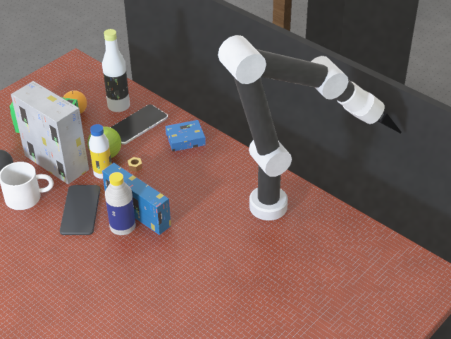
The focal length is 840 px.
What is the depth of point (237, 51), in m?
1.615
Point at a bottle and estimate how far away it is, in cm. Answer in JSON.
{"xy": [120, 205], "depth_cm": 185.0}
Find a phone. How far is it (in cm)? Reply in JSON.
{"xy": [139, 123], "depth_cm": 219.4}
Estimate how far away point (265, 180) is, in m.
1.881
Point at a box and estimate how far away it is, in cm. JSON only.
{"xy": [144, 200], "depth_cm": 187.6}
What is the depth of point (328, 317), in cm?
173.7
